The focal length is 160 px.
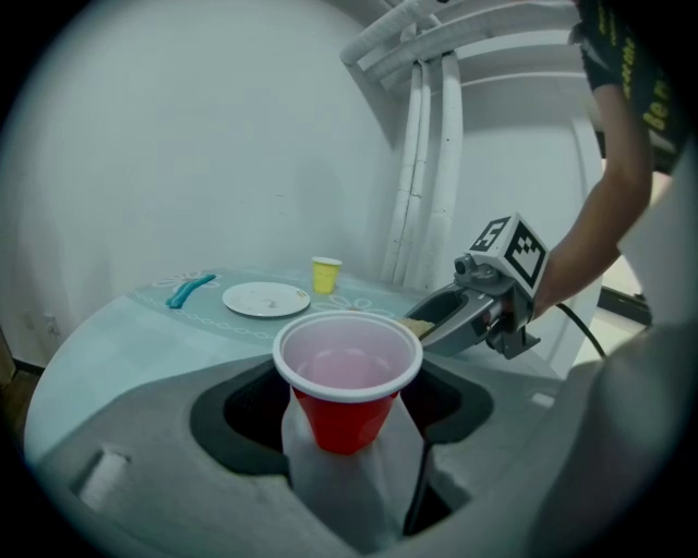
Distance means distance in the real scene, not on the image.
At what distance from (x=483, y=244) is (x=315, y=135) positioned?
2.848 feet

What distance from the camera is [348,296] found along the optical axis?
389 mm

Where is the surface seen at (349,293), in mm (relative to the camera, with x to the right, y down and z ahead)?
(4, 52, 417)

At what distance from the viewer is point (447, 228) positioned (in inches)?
21.33

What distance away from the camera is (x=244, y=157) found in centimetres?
51.8

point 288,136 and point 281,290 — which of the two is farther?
point 288,136

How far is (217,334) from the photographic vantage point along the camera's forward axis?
16.3 centimetres

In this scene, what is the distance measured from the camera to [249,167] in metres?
0.541

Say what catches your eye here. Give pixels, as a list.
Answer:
- cup (347, 375)

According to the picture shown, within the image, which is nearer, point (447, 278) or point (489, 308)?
point (489, 308)

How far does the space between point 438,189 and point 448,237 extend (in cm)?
18.5

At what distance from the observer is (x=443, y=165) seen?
50.5cm

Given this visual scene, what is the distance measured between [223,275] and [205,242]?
30.2cm

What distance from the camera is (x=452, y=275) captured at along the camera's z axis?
720mm

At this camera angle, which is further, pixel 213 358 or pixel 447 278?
pixel 447 278

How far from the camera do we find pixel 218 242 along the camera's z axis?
55.2 centimetres

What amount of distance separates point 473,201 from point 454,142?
11.42 inches

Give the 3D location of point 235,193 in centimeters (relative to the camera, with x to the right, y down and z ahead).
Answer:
(-45.1, -32.1, 54.2)
